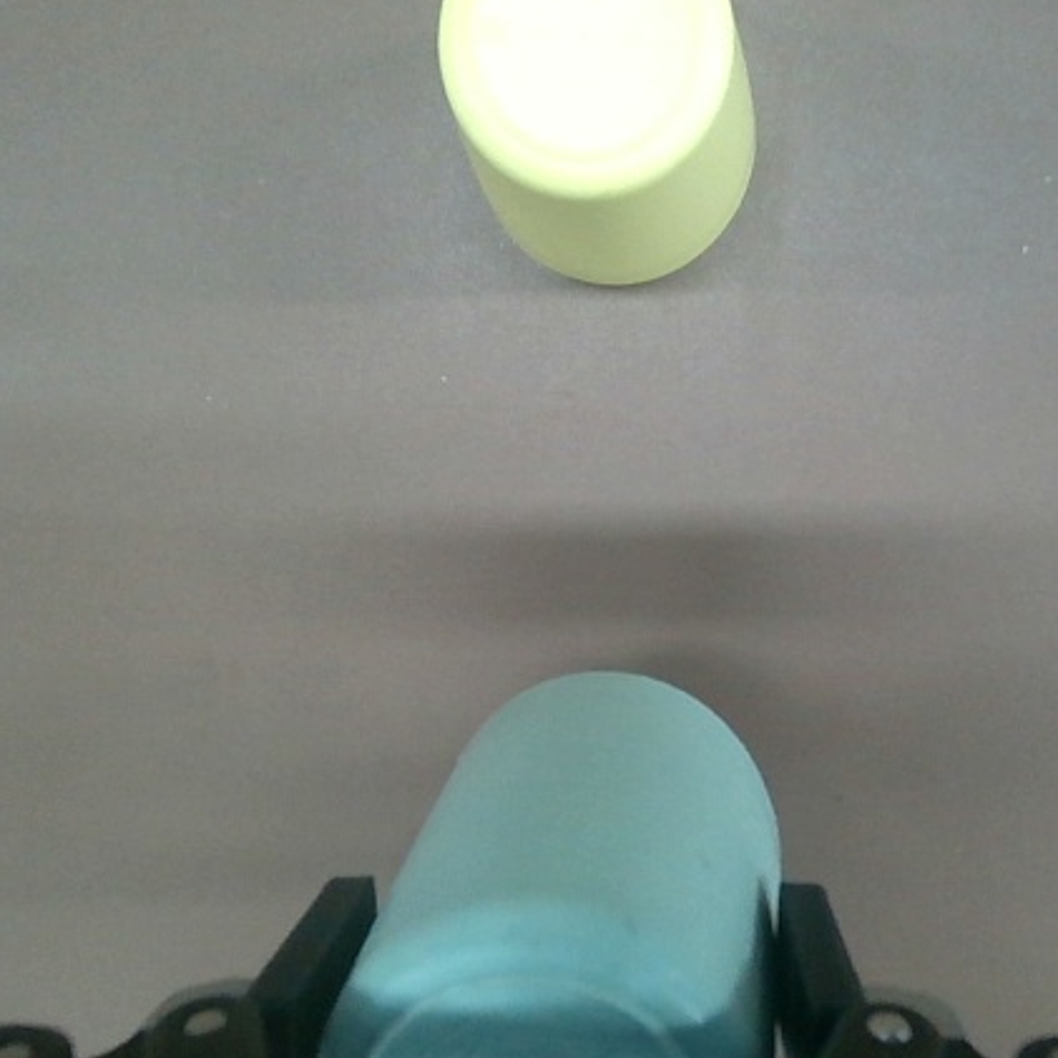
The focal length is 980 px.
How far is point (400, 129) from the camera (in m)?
0.264
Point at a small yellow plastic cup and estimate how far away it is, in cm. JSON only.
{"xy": [599, 94], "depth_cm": 18.4}
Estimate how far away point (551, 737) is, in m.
0.169
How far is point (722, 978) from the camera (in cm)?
12.1
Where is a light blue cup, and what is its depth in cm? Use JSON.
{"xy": [554, 1008], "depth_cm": 11.3}
